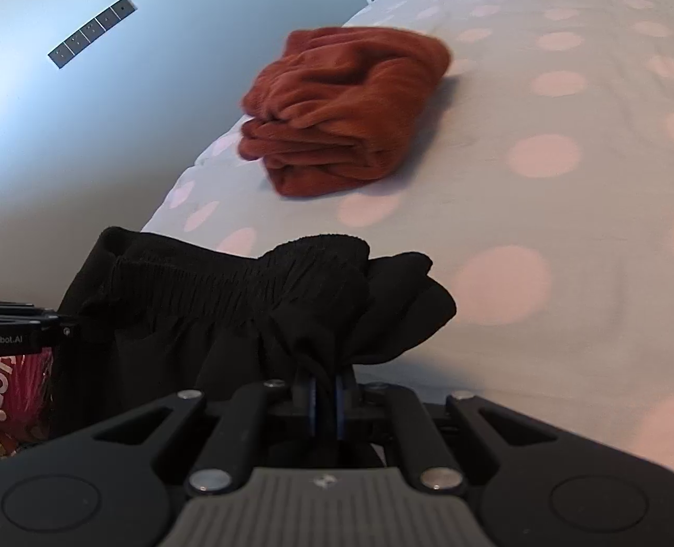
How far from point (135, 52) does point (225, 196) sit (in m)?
1.24

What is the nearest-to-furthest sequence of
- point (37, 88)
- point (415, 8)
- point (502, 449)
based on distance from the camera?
point (502, 449), point (415, 8), point (37, 88)

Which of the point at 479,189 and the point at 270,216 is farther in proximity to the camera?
the point at 270,216

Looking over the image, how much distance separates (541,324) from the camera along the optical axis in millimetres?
239

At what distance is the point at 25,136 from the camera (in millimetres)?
1060

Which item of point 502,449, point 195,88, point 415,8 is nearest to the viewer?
point 502,449

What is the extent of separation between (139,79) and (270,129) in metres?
1.32

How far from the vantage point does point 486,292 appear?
0.911 feet

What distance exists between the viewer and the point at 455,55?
55.6 cm

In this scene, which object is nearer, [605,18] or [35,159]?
[605,18]

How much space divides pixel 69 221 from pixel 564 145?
1.58m

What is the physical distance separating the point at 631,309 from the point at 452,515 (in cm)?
24.3

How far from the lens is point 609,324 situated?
0.21 meters

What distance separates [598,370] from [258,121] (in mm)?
455

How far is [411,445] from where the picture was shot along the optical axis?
0.219 feet

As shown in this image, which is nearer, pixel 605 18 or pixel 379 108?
pixel 379 108

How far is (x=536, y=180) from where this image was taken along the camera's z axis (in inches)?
12.39

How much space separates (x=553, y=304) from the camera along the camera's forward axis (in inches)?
9.56

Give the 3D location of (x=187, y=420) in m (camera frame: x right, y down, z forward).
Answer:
(-0.031, 0.030, 0.073)

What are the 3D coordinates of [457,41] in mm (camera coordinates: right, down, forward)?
(219, -416, 593)

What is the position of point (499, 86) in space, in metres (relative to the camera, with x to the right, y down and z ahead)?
(0.213, -0.244, 0.440)

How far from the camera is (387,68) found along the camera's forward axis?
399 millimetres

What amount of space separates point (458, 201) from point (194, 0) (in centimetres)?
176.7
